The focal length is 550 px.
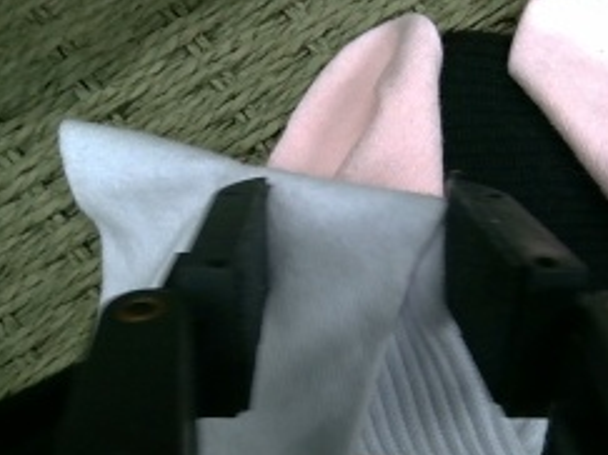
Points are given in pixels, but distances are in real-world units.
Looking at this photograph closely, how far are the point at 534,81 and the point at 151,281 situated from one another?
0.099 meters

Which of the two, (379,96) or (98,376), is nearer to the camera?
(98,376)

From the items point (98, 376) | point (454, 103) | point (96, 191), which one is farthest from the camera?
point (454, 103)

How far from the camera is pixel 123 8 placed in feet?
0.451

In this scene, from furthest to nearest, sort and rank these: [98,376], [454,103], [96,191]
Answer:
1. [454,103]
2. [96,191]
3. [98,376]

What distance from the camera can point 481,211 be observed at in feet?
0.298

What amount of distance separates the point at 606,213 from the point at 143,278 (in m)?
0.110

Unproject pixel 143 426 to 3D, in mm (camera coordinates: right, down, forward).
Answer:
(-16, 20, 55)

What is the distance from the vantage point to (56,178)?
0.455 ft

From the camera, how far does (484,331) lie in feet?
0.273

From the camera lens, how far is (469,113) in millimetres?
130

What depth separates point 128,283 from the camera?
116 millimetres

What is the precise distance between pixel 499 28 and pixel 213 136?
0.081 metres

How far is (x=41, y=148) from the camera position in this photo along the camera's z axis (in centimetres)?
13.8

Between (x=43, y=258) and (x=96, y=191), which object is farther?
(x=43, y=258)

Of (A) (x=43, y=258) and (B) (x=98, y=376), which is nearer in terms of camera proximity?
(B) (x=98, y=376)

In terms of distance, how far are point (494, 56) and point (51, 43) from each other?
110 mm

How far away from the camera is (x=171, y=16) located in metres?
0.138

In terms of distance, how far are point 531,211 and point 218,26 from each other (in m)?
0.091

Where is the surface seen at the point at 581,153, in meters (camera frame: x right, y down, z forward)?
(0.065, -0.017, 0.125)

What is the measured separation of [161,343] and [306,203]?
4.5cm

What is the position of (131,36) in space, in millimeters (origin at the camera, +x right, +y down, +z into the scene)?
(-44, -48, 138)

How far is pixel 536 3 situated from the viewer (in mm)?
128
